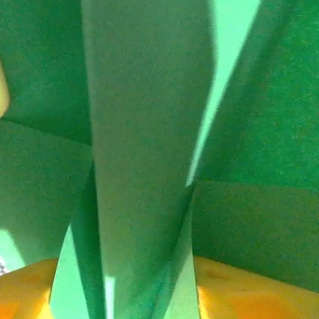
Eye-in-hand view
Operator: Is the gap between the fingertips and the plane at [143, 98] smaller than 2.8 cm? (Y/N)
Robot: N.
